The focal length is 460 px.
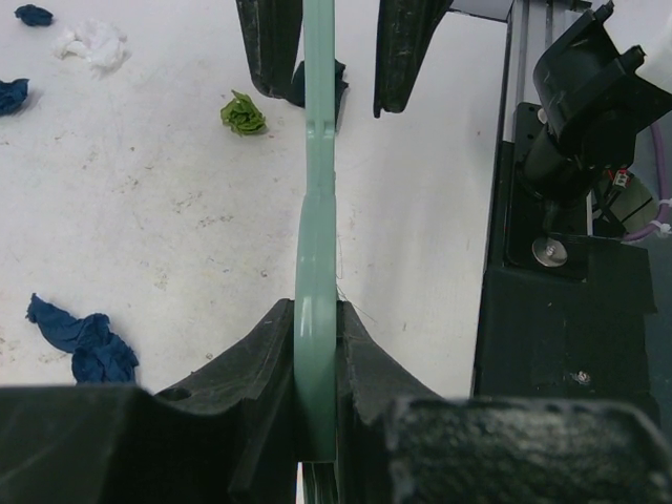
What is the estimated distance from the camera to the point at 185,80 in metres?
0.47

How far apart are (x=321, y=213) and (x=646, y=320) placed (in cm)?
36.2

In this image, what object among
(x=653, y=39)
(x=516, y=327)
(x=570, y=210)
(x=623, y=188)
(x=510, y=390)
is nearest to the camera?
(x=653, y=39)

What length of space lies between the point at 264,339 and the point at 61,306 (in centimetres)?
31.2

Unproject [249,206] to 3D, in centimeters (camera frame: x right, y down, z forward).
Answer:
(-7.6, -4.0, 40.2)

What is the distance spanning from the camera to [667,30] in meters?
0.27

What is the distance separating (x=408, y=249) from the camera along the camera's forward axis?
1.280 ft

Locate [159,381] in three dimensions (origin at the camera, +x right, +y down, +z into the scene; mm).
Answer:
(-127, 93, 323)

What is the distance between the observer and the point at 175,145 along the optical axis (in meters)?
0.43

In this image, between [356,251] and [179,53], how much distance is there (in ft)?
1.01

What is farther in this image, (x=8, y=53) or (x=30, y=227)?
(x=8, y=53)

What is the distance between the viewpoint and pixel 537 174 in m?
0.40

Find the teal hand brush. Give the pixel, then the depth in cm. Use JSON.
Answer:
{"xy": [318, 210], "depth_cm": 12.1}

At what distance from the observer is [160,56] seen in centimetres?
49.0

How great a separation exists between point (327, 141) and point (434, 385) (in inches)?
10.13

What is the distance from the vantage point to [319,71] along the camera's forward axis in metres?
0.12

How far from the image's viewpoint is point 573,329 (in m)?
0.36

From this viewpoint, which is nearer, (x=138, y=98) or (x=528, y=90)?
(x=138, y=98)
